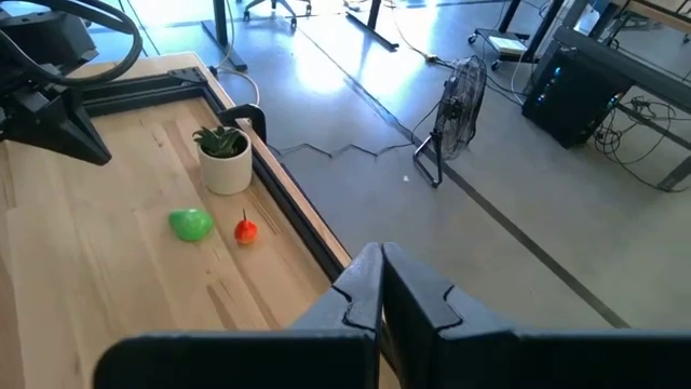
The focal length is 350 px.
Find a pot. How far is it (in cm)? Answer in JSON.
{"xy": [227, 172], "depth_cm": 50.5}
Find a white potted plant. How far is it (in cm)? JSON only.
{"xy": [224, 146], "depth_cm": 50.1}
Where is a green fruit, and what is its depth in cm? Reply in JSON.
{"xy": [190, 220], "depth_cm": 47.2}
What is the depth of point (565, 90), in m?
2.412
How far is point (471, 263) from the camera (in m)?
1.632
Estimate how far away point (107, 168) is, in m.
0.534
